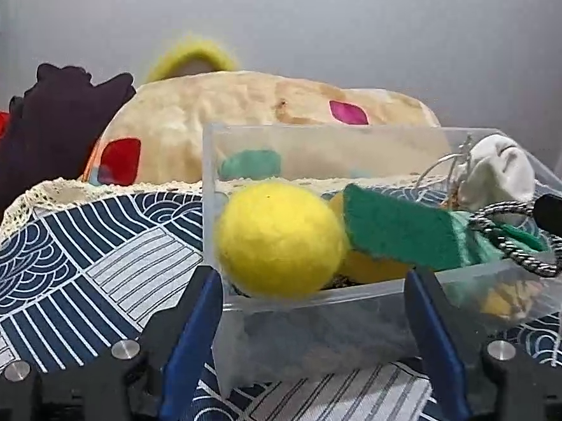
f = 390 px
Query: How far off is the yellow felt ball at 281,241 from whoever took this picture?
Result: The distance between the lens and the yellow felt ball at 281,241 is 12.4 centimetres.
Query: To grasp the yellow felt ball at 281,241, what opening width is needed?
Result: The breadth of the yellow felt ball at 281,241 is about 4.5 centimetres.
